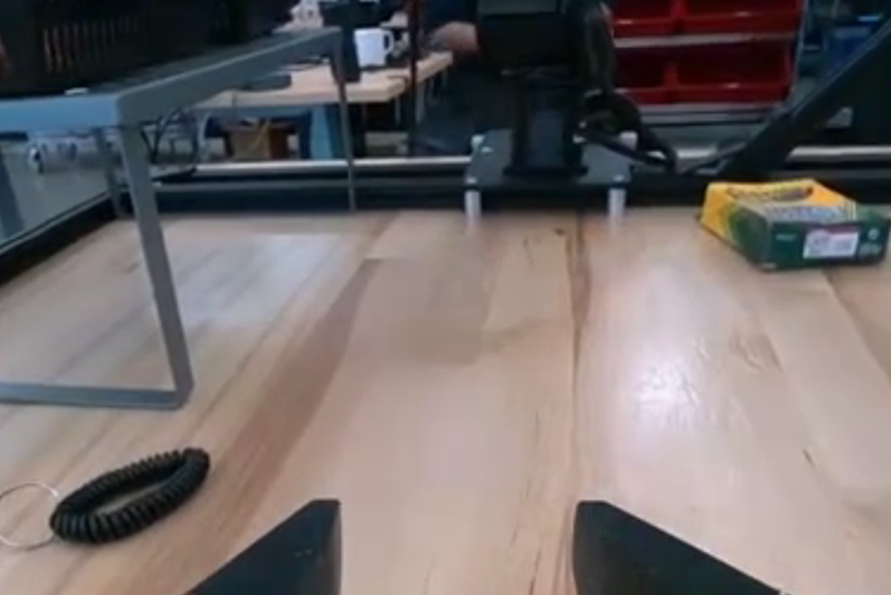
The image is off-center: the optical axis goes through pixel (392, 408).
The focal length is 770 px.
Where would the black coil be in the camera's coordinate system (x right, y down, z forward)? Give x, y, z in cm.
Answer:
(-8.6, 2.6, 30.1)
